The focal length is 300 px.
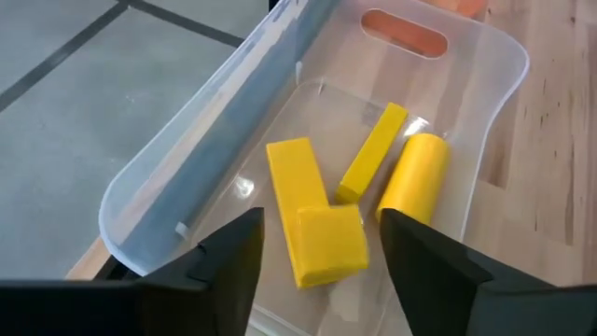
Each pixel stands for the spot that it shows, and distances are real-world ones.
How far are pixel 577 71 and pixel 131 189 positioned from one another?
0.377 meters

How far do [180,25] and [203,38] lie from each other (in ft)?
0.509

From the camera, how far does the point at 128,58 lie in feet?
4.600

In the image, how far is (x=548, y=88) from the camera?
0.872ft

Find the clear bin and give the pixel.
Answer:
(187, 177)

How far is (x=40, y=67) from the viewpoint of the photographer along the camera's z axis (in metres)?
1.345

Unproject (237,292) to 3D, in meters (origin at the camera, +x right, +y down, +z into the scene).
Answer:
(-0.015, 0.029, 0.072)

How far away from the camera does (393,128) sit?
0.654 ft

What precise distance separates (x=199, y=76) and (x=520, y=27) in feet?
4.284

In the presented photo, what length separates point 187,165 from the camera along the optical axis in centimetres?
16.8

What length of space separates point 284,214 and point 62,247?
3.728 ft

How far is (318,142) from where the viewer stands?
0.725 feet

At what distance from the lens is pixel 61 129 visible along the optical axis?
46.84 inches

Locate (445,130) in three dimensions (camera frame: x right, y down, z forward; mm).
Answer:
(113, -32, 234)

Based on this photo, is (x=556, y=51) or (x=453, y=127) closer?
(x=453, y=127)

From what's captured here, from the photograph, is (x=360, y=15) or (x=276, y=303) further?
(x=360, y=15)

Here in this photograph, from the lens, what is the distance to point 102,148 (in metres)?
1.162

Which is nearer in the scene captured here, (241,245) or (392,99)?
(241,245)
